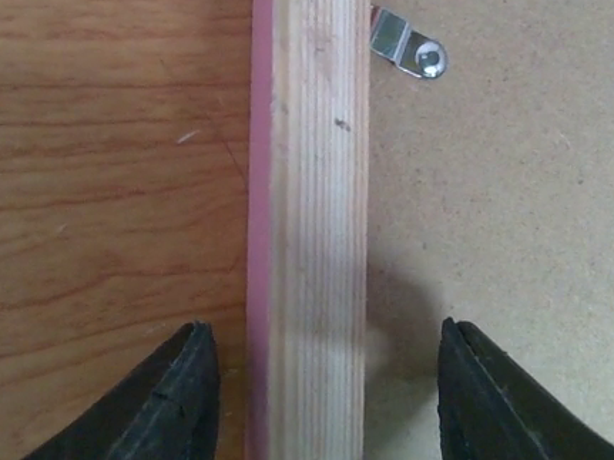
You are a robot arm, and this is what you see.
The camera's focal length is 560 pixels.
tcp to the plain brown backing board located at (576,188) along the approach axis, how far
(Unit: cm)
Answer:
2.7 cm.
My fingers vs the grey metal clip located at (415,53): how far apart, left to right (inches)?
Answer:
Right: 0.6 in.
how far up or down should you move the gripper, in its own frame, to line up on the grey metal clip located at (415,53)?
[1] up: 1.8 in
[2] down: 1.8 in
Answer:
[1] up: 1.8 in
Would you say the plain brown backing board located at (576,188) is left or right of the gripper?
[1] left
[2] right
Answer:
[2] right
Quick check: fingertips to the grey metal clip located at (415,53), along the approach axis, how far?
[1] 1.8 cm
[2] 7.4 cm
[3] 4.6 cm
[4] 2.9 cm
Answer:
[4] 2.9 cm
